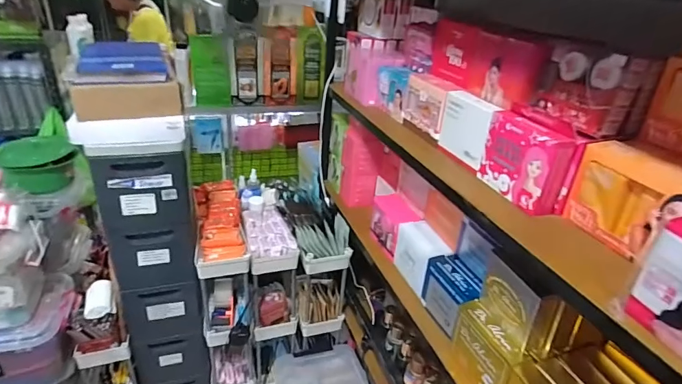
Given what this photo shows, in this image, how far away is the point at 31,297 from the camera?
97.0 cm

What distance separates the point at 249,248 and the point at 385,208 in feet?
1.290

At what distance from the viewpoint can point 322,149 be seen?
1343mm

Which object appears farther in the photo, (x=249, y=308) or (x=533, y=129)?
(x=249, y=308)

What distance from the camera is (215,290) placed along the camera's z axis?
3.981 ft

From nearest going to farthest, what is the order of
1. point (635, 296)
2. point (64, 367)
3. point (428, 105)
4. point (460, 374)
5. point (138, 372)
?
point (635, 296)
point (460, 374)
point (428, 105)
point (64, 367)
point (138, 372)

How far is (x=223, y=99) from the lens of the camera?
6.313 ft

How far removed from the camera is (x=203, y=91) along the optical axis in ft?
6.235

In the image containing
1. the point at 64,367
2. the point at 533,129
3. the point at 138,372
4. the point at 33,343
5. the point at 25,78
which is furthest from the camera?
the point at 25,78

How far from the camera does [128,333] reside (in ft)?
3.679

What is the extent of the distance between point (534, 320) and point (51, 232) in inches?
46.15

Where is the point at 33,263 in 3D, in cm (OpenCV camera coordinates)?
(-70.9, 16.4, 93.4)

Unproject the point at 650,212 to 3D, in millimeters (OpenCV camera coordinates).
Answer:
(373, 25, 490)

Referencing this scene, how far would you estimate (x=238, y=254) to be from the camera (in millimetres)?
1070

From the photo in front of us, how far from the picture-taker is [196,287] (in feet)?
3.660

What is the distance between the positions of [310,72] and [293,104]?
0.586ft

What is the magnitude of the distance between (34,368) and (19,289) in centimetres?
23.8

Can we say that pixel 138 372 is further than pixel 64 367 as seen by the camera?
Yes

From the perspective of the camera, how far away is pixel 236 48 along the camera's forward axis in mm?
1821

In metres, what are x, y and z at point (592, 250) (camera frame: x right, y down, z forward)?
(0.347, 0.080, 0.559)

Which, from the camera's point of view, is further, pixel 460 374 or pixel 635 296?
pixel 460 374

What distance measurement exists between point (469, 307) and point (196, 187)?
3.154ft

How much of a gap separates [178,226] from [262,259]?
23.9cm
